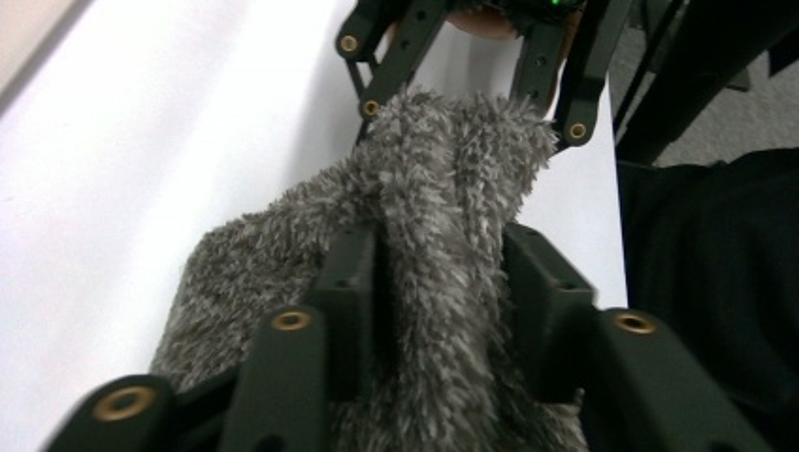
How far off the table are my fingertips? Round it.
0.07 meters
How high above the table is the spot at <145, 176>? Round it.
0.00 meters
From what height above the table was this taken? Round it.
0.18 meters
